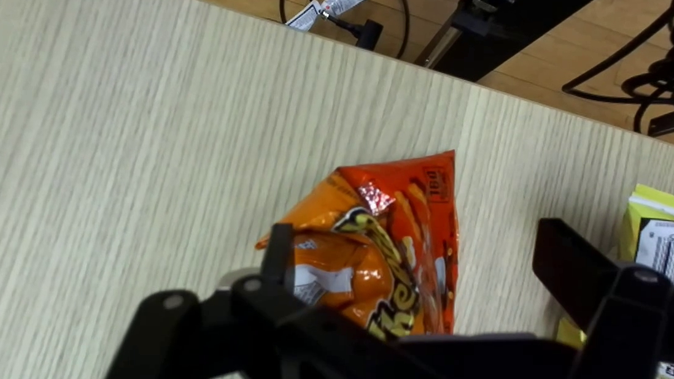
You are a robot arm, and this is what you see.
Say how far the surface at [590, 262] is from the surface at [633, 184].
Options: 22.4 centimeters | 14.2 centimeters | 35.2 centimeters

14.2 centimeters

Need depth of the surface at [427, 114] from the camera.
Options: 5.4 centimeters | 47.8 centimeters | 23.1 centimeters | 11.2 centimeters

23.1 centimeters

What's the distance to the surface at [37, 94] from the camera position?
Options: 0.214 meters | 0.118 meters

0.214 meters

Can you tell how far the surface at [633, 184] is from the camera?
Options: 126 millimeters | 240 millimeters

240 millimeters

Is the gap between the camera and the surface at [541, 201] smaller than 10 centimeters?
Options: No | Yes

No

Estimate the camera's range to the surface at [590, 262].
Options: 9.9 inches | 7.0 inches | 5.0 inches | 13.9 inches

5.0 inches

